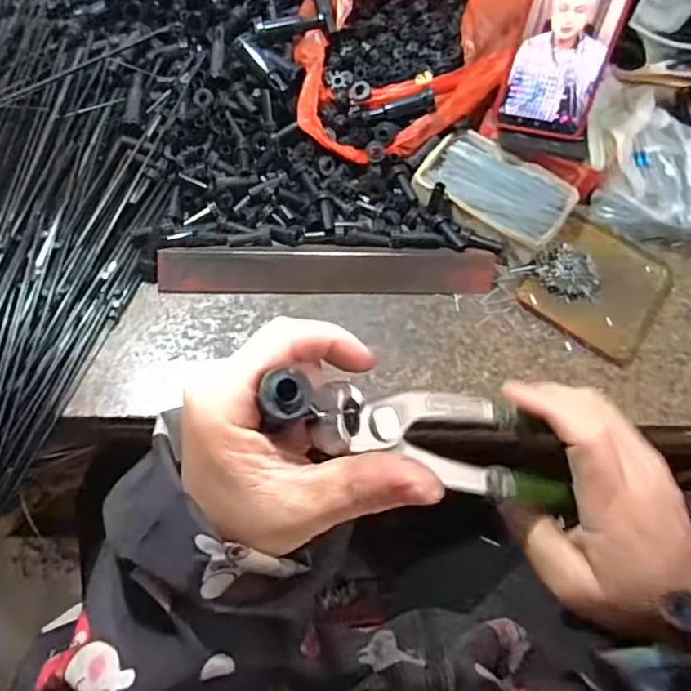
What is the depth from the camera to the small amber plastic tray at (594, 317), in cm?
51.2
